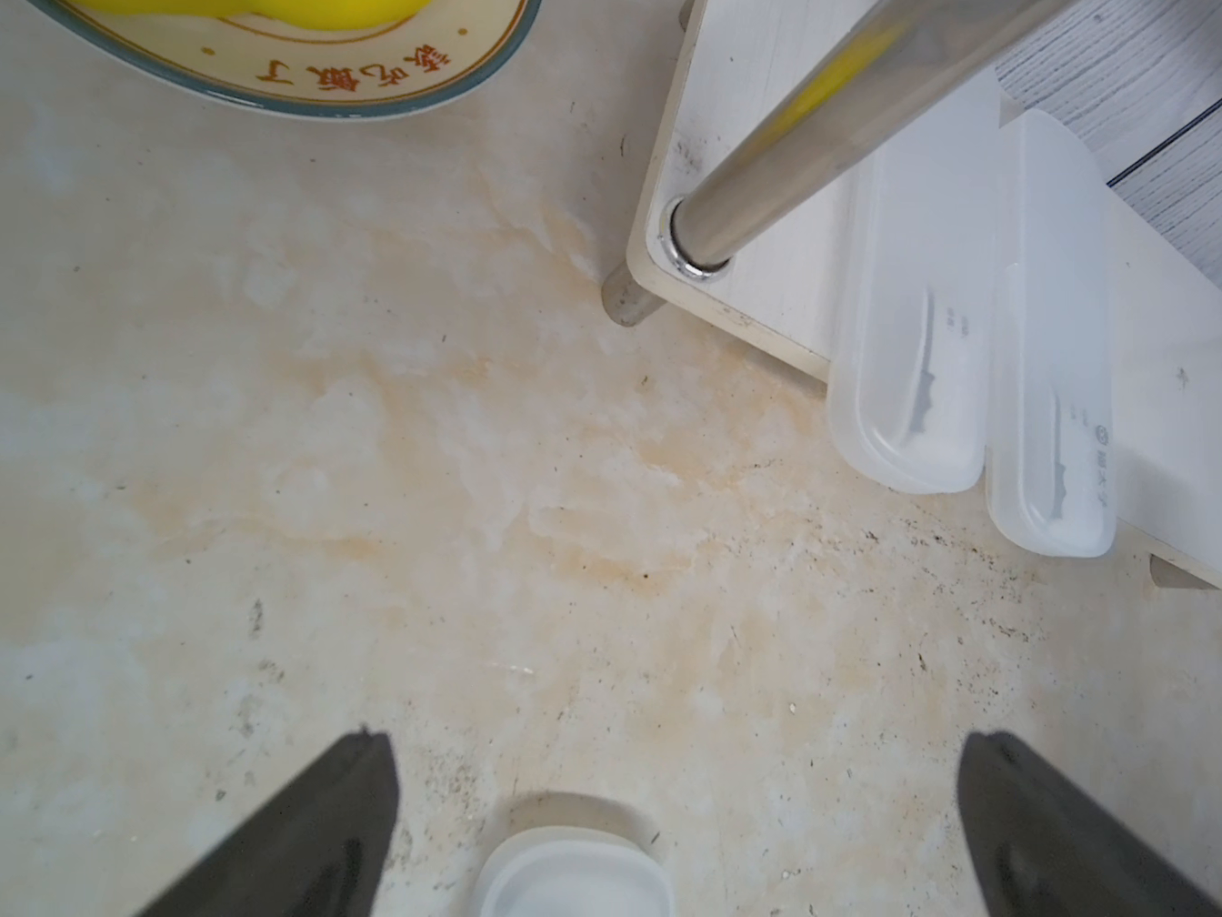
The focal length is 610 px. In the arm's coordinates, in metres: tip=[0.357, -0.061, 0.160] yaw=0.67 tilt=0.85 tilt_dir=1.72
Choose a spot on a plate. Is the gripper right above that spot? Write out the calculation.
Plate: at (253, 62)
Going straight down, the gripper lands at: (457, 644)
Gap right in the picture ≈ -0.085 m
Gap up in the picture ≈ 0.180 m
Picture right, in the arm's axes = (cos(yaw), sin(yaw)) = (cos(0.67), sin(0.67)) = (0.784, 0.621)
Picture up, in the arm's axes = (-sin(yaw), cos(yaw)) = (-0.621, 0.784)
Move = gap right × picture right + gap up × picture up = -0.085 × (0.784, 0.621) + 0.180 × (-0.621, 0.784) = (-0.178, 0.088) m
Target = tip + move = (0.357, -0.061) + (-0.178, 0.088) = (0.179, 0.027) m
Length of the move = √((-0.178)² + 0.088²) = 0.199 m
Lined up (within 0.02 m)? 0.199 ≥ 0.02, so no
